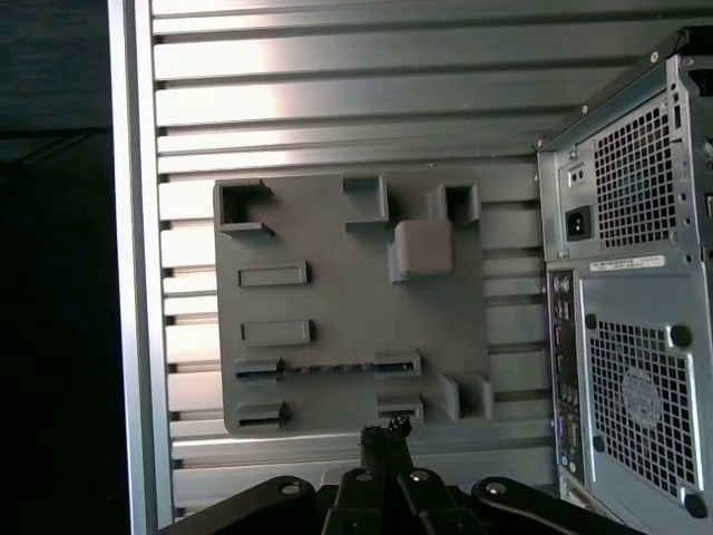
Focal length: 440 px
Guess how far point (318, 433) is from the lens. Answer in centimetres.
~36.2 cm.
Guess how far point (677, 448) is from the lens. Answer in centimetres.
~22.3 cm.
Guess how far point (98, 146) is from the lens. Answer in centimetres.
~119.3 cm.
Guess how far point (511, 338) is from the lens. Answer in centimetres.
~36.7 cm.
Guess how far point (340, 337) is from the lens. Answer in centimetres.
~36.0 cm.
